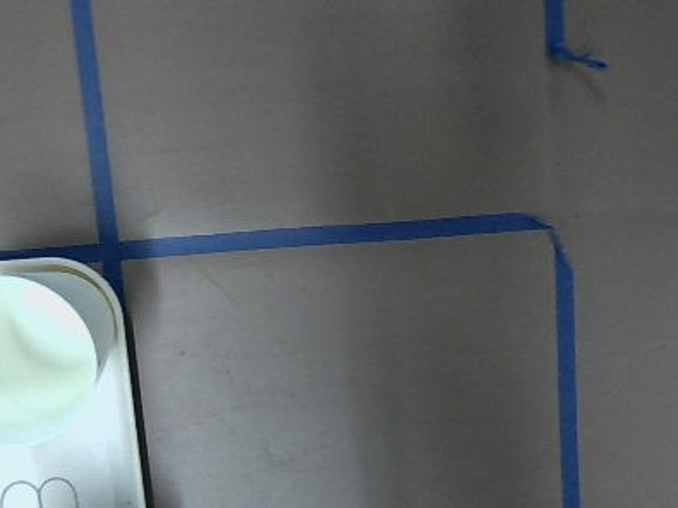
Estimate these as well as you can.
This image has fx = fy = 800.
The camera sees point (138,369) at a depth of 42.6 cm.
The camera sees point (563,335) at a depth of 43.5 cm.
The camera sees point (301,474) at a depth of 43.7 cm.
The camera sees point (472,270) at a depth of 42.8 cm.
